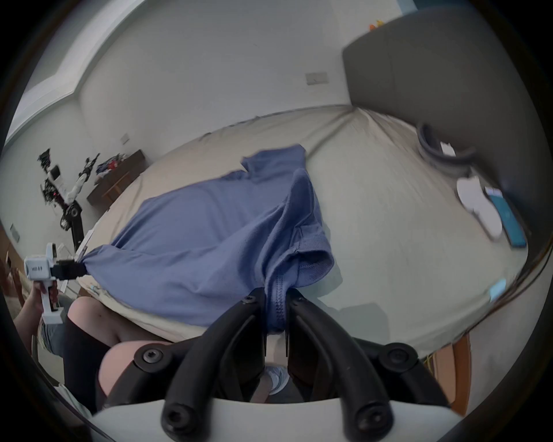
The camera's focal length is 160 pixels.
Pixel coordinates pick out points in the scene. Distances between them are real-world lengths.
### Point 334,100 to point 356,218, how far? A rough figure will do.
133 centimeters

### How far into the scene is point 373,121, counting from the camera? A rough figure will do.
52 centimeters

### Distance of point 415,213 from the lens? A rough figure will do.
19 centimeters

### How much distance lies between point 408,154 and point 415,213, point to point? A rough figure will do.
22 centimeters

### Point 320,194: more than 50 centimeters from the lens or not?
no

